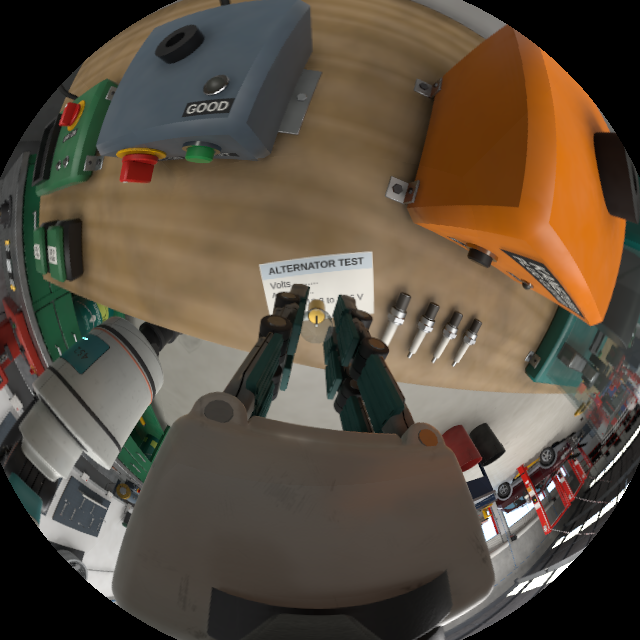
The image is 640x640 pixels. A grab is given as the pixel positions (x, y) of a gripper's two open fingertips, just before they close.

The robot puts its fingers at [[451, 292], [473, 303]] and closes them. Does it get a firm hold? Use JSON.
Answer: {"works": false, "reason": "misses"}

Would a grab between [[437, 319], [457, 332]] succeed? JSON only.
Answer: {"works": true}

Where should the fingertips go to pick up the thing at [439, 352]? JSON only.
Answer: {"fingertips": [[431, 326], [461, 331]]}

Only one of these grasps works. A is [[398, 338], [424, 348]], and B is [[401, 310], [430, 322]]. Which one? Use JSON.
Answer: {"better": "A", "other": "blocked"}

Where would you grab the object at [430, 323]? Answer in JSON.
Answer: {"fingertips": [[405, 326], [427, 334]]}

